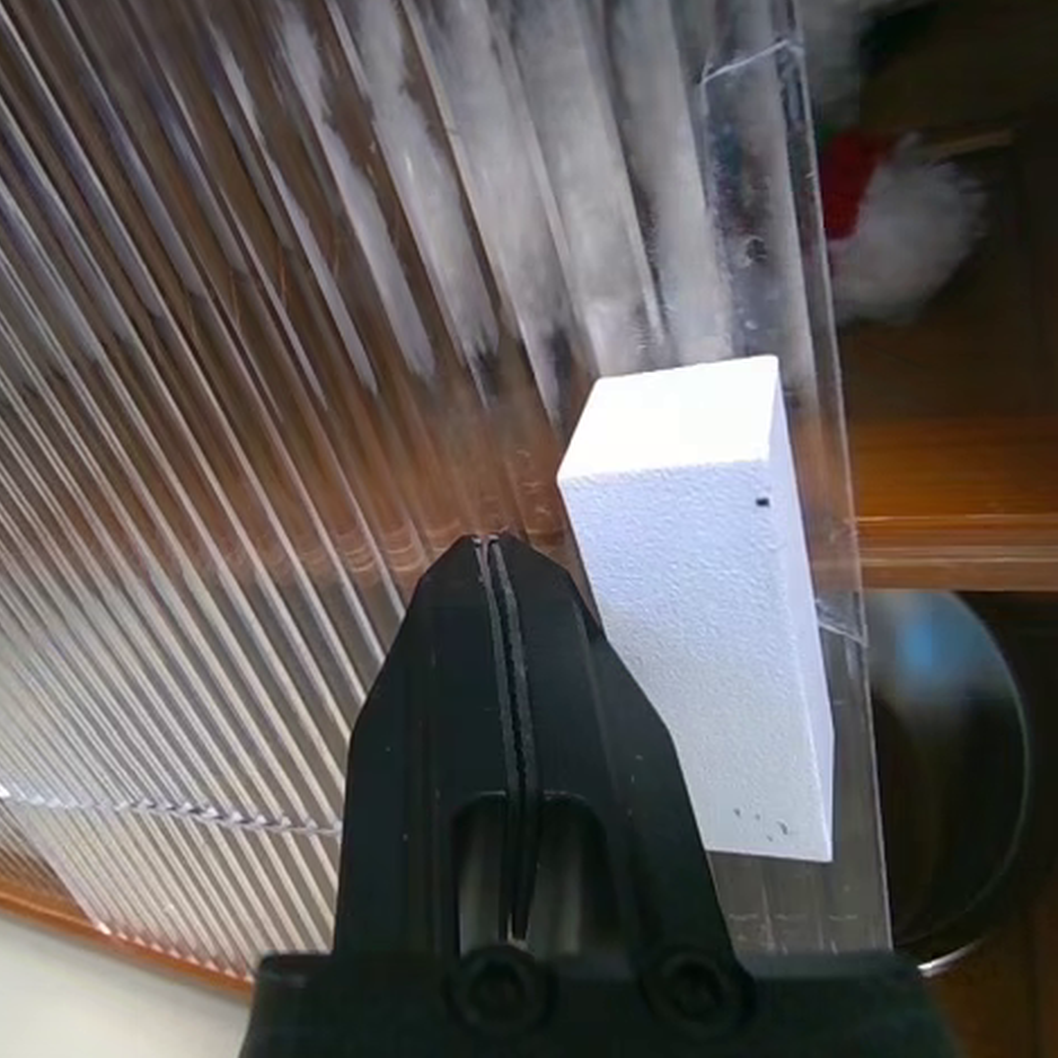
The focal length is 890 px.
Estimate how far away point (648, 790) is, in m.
0.068
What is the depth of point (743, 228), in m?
0.102
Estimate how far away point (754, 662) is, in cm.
9.6
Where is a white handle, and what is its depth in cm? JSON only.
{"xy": [709, 583], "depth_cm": 9.2}
